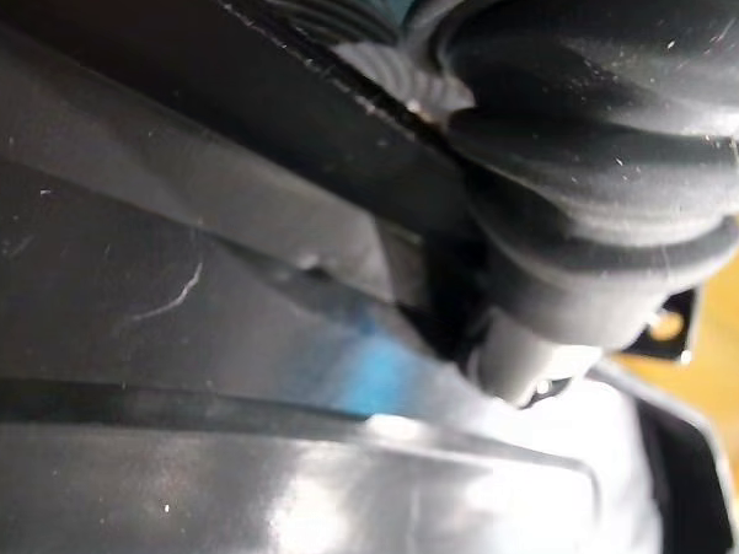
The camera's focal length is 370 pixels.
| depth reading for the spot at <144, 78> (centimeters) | 8 |
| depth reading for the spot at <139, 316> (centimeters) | 9 |
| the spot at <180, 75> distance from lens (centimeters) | 8 |
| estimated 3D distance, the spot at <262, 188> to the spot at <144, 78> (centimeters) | 3 |
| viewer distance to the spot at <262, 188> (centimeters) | 9 |
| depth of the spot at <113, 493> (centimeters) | 9 |
